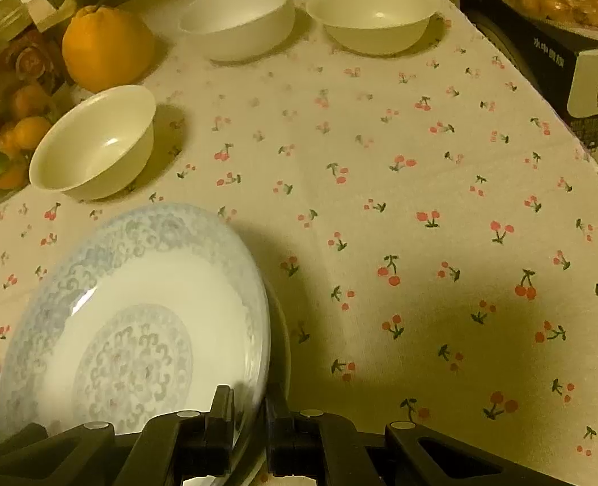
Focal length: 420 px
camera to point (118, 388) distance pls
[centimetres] approximately 17.8 cm
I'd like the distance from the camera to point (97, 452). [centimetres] approximately 7.0 cm
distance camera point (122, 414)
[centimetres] approximately 17.0 cm
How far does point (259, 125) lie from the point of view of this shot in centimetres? approximately 30.5 cm
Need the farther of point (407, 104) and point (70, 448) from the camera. point (407, 104)
